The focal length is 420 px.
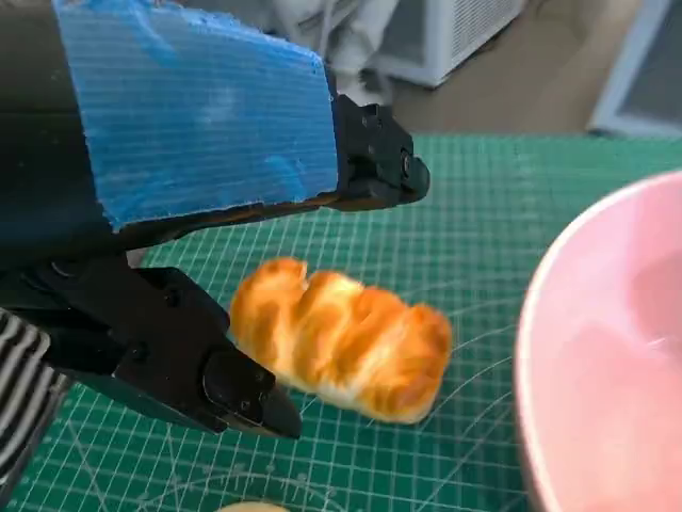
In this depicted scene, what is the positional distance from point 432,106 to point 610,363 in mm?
1458

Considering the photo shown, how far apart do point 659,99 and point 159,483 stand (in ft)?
4.891

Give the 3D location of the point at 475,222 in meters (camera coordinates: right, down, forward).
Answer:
(0.093, -0.025, 0.285)

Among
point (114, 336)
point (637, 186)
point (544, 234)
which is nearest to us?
point (114, 336)

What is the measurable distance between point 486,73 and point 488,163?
152.0 cm

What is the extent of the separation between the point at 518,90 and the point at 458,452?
5.317ft

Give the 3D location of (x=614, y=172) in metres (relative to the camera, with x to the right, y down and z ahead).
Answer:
(0.199, -0.062, 0.299)

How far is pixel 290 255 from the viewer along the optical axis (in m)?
0.285

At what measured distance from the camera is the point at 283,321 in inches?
8.10

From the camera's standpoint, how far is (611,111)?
126.2 centimetres

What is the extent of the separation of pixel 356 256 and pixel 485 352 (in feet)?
0.329

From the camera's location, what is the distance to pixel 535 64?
1.615 metres

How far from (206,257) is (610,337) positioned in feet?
0.804

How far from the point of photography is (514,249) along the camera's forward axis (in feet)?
0.877

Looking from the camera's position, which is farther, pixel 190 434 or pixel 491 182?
pixel 491 182

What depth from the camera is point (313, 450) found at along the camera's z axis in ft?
0.679

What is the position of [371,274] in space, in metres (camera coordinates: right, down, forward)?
(0.020, 0.010, 0.268)

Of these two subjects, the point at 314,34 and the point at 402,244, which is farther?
the point at 314,34

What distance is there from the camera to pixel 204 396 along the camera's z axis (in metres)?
0.085

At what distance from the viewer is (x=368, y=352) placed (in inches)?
7.49

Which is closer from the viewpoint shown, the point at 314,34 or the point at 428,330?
the point at 428,330

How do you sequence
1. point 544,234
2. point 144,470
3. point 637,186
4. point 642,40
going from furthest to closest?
point 642,40 > point 544,234 > point 144,470 > point 637,186

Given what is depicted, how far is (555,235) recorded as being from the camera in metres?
0.271
